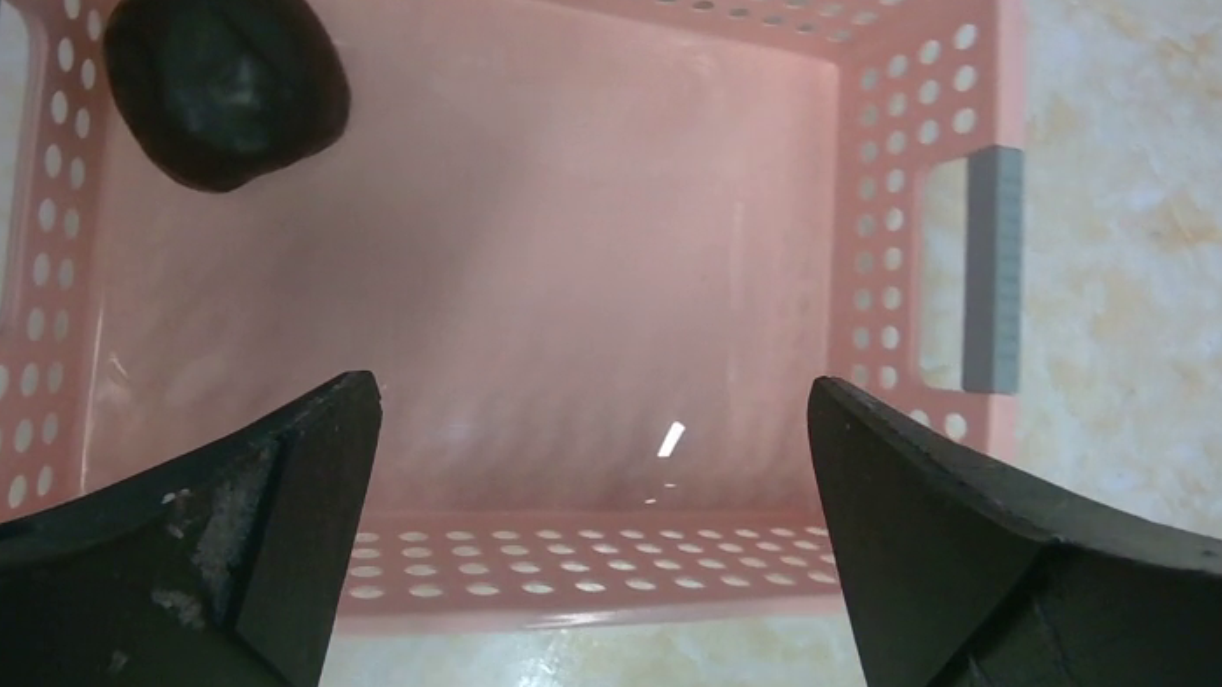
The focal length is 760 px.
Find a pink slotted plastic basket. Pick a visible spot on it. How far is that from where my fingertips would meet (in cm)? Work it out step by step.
Where the fingertips would meet: pixel (587, 397), depth ≈ 14.9 cm
Pink slotted plastic basket: pixel (675, 67), depth ≈ 29.8 cm
Forward = object depth - fingertip depth = 29.8 - 14.9 = 14.9 cm
Right of the fingertips ≈ 3.5 cm
Down from the fingertips ≈ -11.1 cm
Distance = √(forward² + right² + down²) = √(14.9² + 3.5² + (-11.1)²) = 18.9 cm
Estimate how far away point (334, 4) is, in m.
0.261
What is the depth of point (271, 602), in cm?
10.2
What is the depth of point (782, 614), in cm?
21.3
